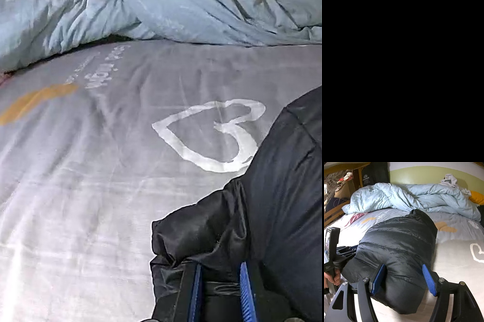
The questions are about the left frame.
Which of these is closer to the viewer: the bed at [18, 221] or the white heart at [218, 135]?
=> the bed
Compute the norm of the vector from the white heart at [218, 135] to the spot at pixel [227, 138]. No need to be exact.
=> 10 mm
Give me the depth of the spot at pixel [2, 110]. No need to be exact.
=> 425 mm
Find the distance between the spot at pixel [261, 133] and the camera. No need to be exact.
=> 267 mm
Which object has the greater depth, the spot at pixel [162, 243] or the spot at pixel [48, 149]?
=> the spot at pixel [48, 149]
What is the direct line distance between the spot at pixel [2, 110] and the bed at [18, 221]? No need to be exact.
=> 300 mm
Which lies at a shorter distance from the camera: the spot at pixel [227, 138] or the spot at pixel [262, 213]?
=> the spot at pixel [262, 213]
